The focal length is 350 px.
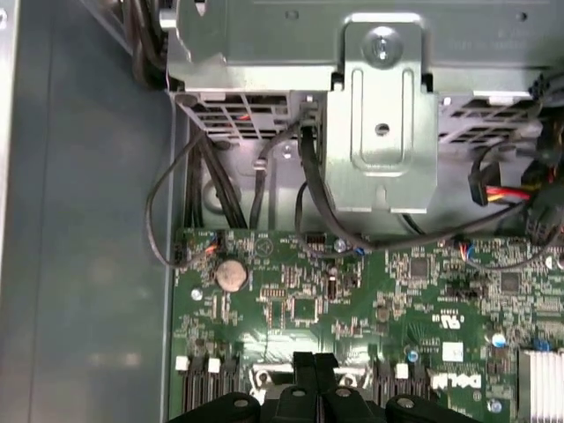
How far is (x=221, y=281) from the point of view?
0.23m

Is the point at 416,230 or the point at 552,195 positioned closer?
the point at 552,195

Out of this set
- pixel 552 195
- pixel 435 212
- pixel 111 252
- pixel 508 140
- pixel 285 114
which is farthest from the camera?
pixel 435 212

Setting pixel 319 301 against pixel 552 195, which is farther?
pixel 319 301

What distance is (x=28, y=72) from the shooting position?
0.11 meters

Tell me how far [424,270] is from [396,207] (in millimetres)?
98

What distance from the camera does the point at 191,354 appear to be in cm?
23.2

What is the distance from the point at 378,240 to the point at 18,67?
0.20 metres

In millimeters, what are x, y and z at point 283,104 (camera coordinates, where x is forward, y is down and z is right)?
(175, -56, 1)

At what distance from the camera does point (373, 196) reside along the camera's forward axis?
149 millimetres

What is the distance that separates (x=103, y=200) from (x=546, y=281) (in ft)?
0.86

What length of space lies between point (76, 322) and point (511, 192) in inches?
8.40

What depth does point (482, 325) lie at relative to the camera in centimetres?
22.3

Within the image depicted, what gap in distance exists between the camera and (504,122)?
190mm

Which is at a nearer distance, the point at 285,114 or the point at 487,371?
the point at 285,114

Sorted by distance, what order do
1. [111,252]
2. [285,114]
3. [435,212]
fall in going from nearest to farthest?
[111,252]
[285,114]
[435,212]

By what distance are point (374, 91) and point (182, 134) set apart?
0.458ft

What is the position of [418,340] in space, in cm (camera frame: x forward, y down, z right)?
(22.5, 8.1, 8.8)

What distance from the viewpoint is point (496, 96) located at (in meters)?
0.15

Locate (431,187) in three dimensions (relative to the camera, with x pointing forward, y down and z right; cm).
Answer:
(14.8, -1.2, 6.4)

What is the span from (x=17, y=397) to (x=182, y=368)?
0.12m

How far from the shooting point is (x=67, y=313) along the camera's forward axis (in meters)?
0.13

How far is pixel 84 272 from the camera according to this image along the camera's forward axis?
141 millimetres
